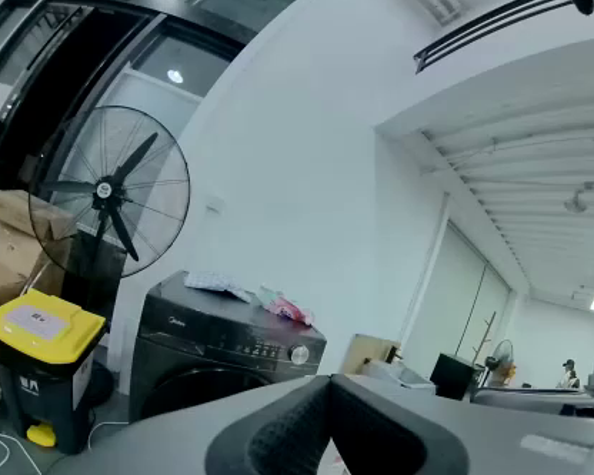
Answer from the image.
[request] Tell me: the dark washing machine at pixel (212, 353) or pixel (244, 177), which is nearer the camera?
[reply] the dark washing machine at pixel (212, 353)
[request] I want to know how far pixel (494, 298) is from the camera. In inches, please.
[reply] roughly 113.7 inches
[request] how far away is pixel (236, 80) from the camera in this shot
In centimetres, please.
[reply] roughly 129.5 centimetres
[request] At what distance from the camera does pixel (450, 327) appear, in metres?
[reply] roughly 2.300 metres
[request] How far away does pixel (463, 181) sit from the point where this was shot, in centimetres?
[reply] roughly 201.7 centimetres
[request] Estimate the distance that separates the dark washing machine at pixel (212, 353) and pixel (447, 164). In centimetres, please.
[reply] roughly 250.5 centimetres
